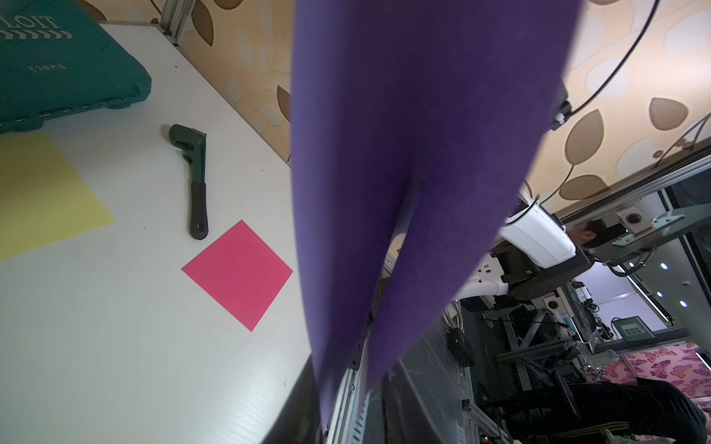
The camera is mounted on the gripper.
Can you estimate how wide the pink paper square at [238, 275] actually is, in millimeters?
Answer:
145 mm
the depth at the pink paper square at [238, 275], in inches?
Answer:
17.3 in
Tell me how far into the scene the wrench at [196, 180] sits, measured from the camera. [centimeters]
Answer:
45.5 cm
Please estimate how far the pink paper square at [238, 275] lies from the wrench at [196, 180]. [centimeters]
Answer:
18.1 cm
